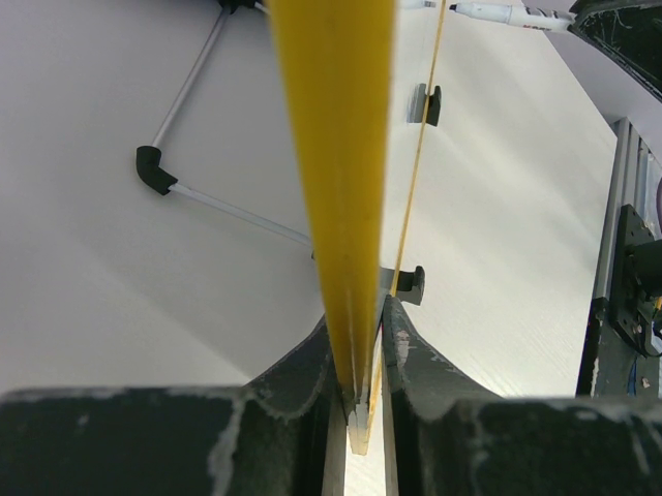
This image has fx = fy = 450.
Question: Give me the depth of the surface at (572, 132).
Answer: 52.2 cm

Question: whats closer to the camera the surface at (348, 274) or the surface at (150, 236)
Answer: the surface at (348, 274)

Question: Find the depth of the surface at (607, 309).
Answer: 43.1 cm

